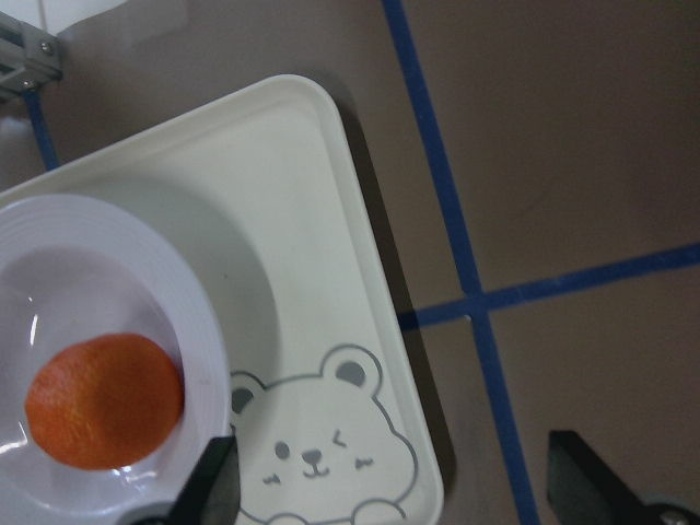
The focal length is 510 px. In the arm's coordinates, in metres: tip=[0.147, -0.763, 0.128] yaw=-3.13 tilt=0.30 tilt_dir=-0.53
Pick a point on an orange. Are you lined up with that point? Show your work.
Orange: pixel (103, 404)
Going straight down, the gripper lands at: (432, 377)
Error right in the image: about -0.150 m
Error up in the image: about -0.004 m
Image right, in the arm's axes = (cos(yaw), sin(yaw)) = (cos(-3.13), sin(-3.13)) = (-1.000, -0.012)
Image up, in the arm's axes = (-sin(yaw), cos(yaw)) = (0.012, -1.000)
Move = error right * image right + error up * image up = -0.150 * (-1.000, -0.012) + (-0.004) * (0.012, -1.000) = (0.150, 0.006) m
Target = tip + move = (0.147, -0.763) + (0.150, 0.006) = (0.297, -0.757) m
Distance to move = sqrt(0.150^2 + 0.006^2) = 0.150 m
Lined up (within 0.02 m)? 0.150 >= 0.02, so no
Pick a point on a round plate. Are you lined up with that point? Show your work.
Round plate: pixel (85, 272)
Going straight down, the gripper lands at: (432, 377)
Error right in the image: about -0.200 m
Error up in the image: about 0.061 m
Image right, in the arm's axes = (cos(yaw), sin(yaw)) = (cos(-3.13), sin(-3.13)) = (-1.000, -0.012)
Image up, in the arm's axes = (-sin(yaw), cos(yaw)) = (0.012, -1.000)
Move = error right * image right + error up * image up = -0.200 * (-1.000, -0.012) + 0.061 * (0.012, -1.000) = (0.201, -0.059) m
Target = tip + move = (0.147, -0.763) + (0.201, -0.059) = (0.348, -0.822) m
Distance to move = sqrt(0.201^2 + (-0.059)^2) = 0.209 m
Lined up (within 0.02 m)? 0.209 >= 0.02, so no
